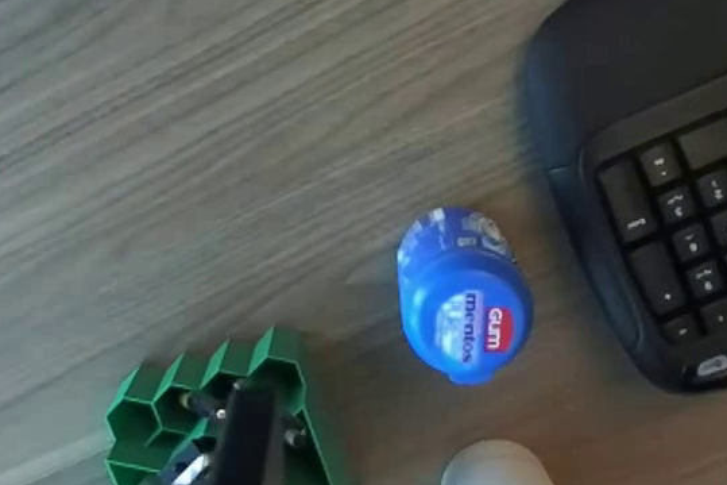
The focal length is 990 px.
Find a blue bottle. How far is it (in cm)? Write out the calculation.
Pixel: (463, 284)
Edge pixels: (404, 322), (517, 268)
Size in the image = √((517 - 404)² + (322 - 268)²) = 125 px
True size ≈ 5.3 cm
Depth = focal length · true size / size in the image = 990 · 5.3 / 125 = 42.0 cm
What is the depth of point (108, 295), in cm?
52.1
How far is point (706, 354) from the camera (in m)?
0.479
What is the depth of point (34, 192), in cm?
50.2
